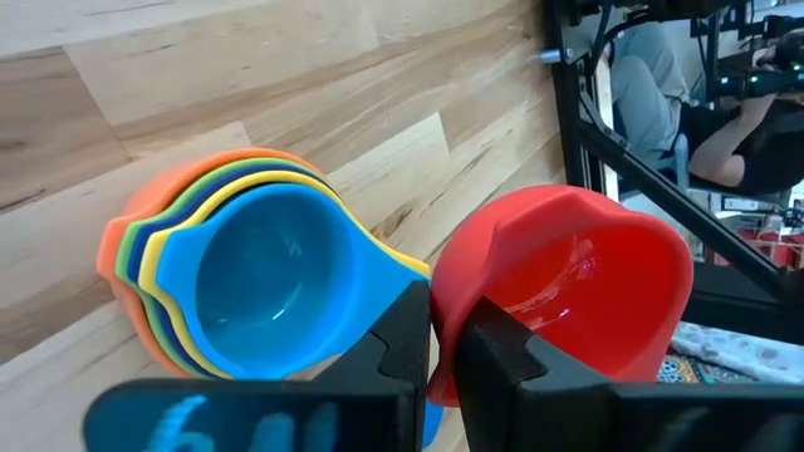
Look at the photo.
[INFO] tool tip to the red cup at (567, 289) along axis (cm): 1.1
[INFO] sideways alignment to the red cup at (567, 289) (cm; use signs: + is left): -3.8
